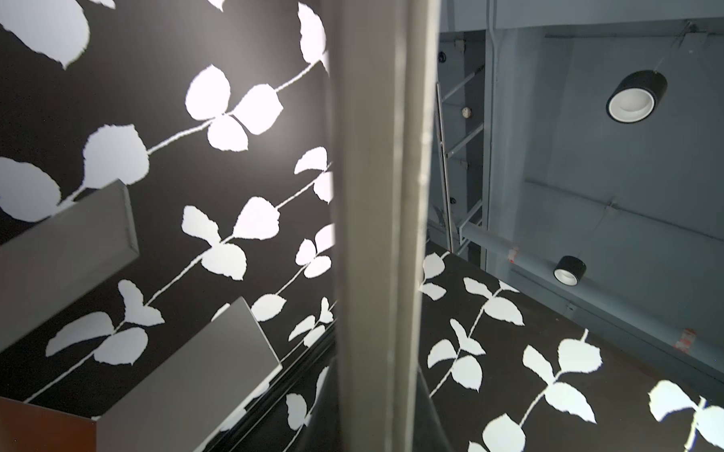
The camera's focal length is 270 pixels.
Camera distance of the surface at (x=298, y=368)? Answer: 0.852 metres.
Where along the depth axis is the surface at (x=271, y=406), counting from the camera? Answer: 0.814 metres.
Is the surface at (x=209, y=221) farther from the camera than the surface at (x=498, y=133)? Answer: No.
